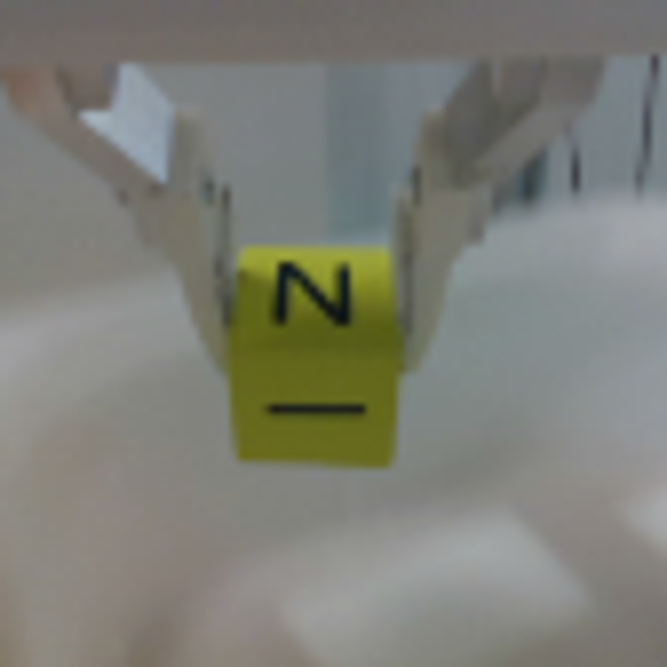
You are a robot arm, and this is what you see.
Query: Find the distance between pixel (535, 480) and the camera.
A. 29.2 cm
B. 8.1 cm
C. 12.4 cm
D. 19.0 cm
Result: A. 29.2 cm
Query: Compute the depth of pixel (146, 440) in camera coordinates.
A. 37.7 cm
B. 15.1 cm
C. 59.7 cm
D. 23.8 cm
Result: D. 23.8 cm
Query: For the log: distance between pixel (432, 480) and pixel (496, 400)?
A. 7.9 cm
B. 3.7 cm
Result: B. 3.7 cm
Query: If you measured straight from pixel (393, 488) to pixel (480, 472) with a ruler, what would you get?
A. 14.8 cm
B. 1.5 cm
C. 6.9 cm
D. 3.2 cm
Result: D. 3.2 cm
Query: Estimate, in the real 3D scene, the distance from pixel (146, 440) to pixel (512, 456).
A. 7.8 cm
B. 12.9 cm
Result: B. 12.9 cm
Query: How far is pixel (512, 456) from where the picture was taken?
A. 29.4 cm
B. 56.4 cm
Result: A. 29.4 cm
Query: What depth does the camera see pixel (496, 400) at?
A. 29.8 cm
B. 84.6 cm
C. 50.2 cm
Result: A. 29.8 cm
Query: Depth reading at pixel (393, 488)?
A. 28.3 cm
B. 16.1 cm
Result: A. 28.3 cm
